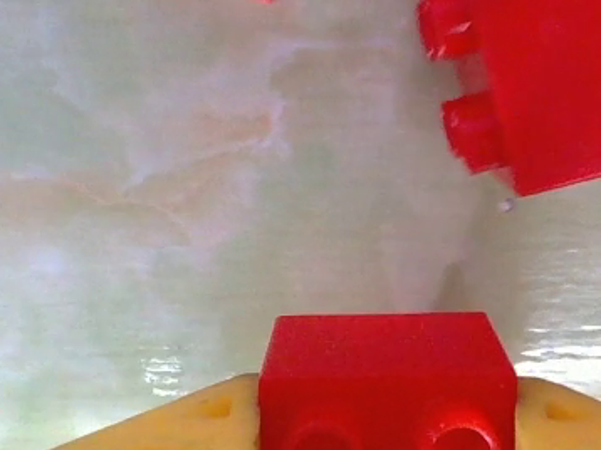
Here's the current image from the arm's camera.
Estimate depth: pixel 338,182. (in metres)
Approximately 0.114 metres.
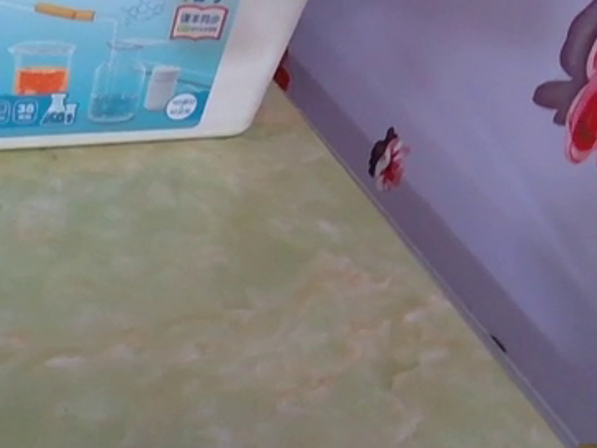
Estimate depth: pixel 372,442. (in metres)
Approximately 0.273 metres.
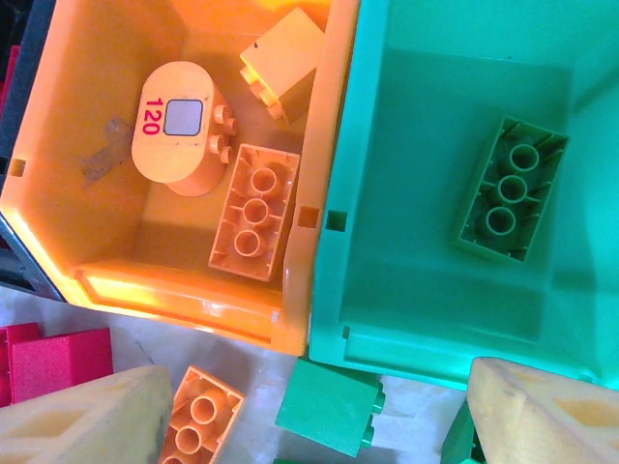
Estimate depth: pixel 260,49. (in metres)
Approximately 0.186 metres.
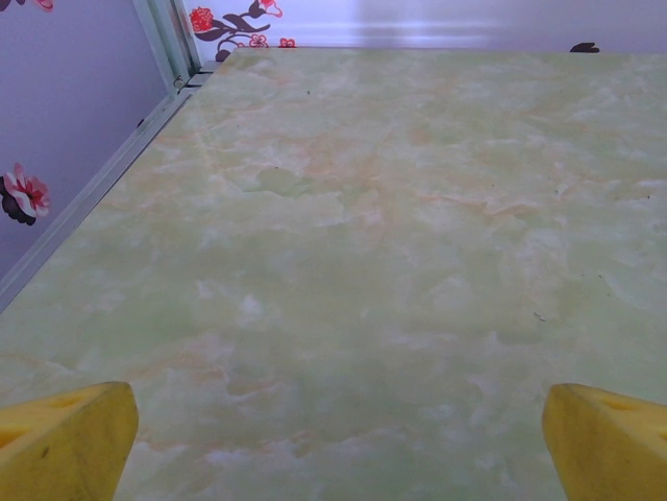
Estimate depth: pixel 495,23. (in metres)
Approximately 0.373 metres.
